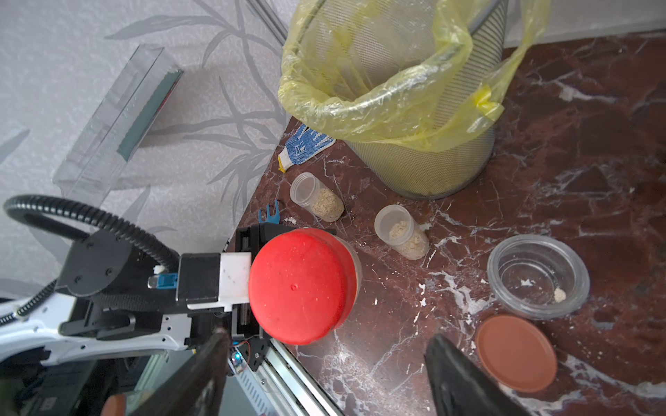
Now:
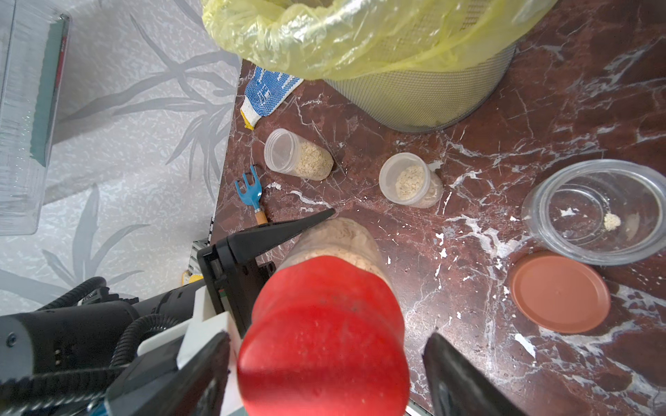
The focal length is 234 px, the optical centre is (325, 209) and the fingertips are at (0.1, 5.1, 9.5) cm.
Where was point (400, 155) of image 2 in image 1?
[393, 206]
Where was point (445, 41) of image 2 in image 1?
[423, 133]
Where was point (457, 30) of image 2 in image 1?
[430, 128]
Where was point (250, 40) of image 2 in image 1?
[304, 109]
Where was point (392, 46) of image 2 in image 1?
[389, 129]
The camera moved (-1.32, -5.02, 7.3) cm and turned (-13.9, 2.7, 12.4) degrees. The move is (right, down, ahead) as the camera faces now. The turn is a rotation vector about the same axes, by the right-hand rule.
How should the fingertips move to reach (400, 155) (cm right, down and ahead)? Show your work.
In image 1: (393, 206)
Lens distortion: small
With the camera's turn undone = (393, 206) rotated by (13.9, -2.7, -12.4) degrees = (375, 135)
Disparity in x = 375 - 400 = -25 px
Pixels from centre = 375 - 325 = 50 px
Depth = (focal length × move right - pixels from centre × move ahead) / disparity = (234 × (-1.32) - 50 × 7.3) / (-25) = (-308.88 - 365) / (-25) = -673.88 / (-25) = 27.0 cm
Right of the camera ≈ 8.7 cm
Down from the camera ≈ -5.8 cm
Offset = (right, down, depth) - fingertips = (8.7, -5.8, 27.0) - (0.1, 5.1, 9.5) = (8.6, -10.9, 17.5) cm
Would the fingertips close on that exact spot? no
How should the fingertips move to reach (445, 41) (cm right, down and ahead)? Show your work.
In image 1: (423, 133)
Lens distortion: small
With the camera's turn undone = (423, 133) rotated by (13.9, -2.7, -12.4) degrees = (395, 44)
Disparity in x = 395 - 445 = -50 px
Pixels from centre = 395 - 325 = 70 px
Depth = (focal length × move right - pixels from centre × move ahead) / disparity = (234 × (-1.32) - 70 × 7.3) / (-50) = (-308.88 - 511) / (-50) = -819.88 / (-50) = 16.4 cm
Right of the camera ≈ 8.5 cm
Down from the camera ≈ -11.0 cm
Offset = (right, down, depth) - fingertips = (8.5, -11.0, 16.4) - (0.1, 5.1, 9.5) = (8.4, -16.1, 6.9) cm
Would the fingertips close on that exact spot? no
